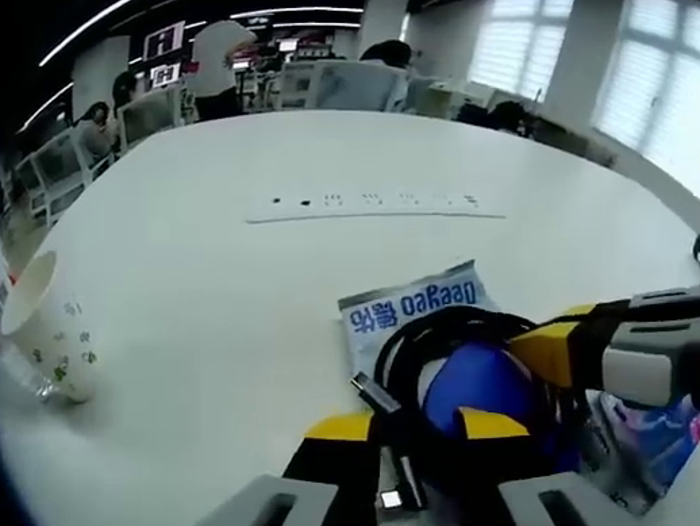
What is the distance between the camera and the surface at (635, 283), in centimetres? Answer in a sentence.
In this image, the depth of the surface at (635, 283) is roughly 22.7 centimetres.
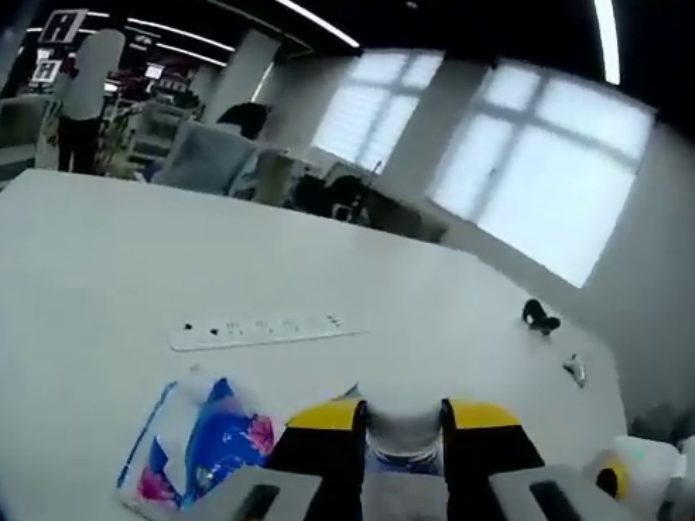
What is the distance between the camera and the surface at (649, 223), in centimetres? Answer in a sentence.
In this image, the depth of the surface at (649, 223) is roughly 134.1 centimetres.
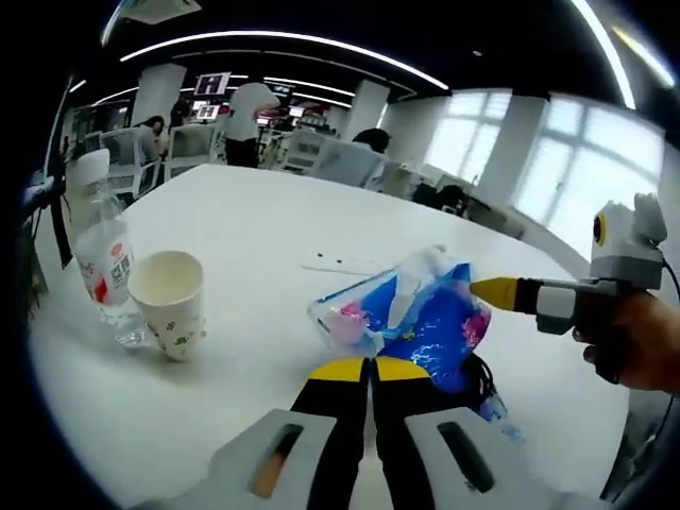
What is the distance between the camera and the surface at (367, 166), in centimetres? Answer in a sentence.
In this image, the depth of the surface at (367, 166) is roughly 141.9 centimetres.
